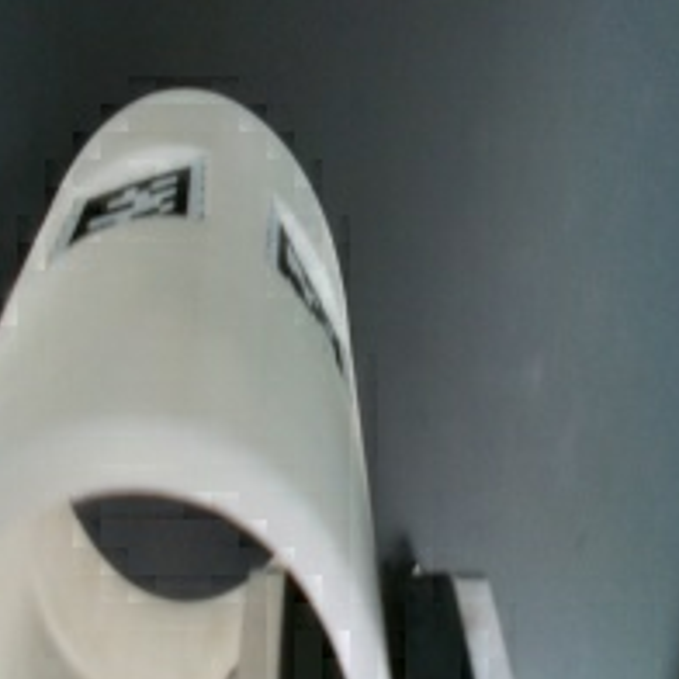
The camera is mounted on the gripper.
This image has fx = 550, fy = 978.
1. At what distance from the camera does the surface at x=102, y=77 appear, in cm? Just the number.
20.5
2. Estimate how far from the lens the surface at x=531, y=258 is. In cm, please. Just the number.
23.9
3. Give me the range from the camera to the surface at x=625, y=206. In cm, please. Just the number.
24.2
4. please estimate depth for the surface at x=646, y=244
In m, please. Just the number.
0.245
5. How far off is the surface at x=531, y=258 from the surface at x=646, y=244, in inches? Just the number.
2.1
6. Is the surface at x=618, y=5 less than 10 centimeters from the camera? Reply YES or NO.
NO
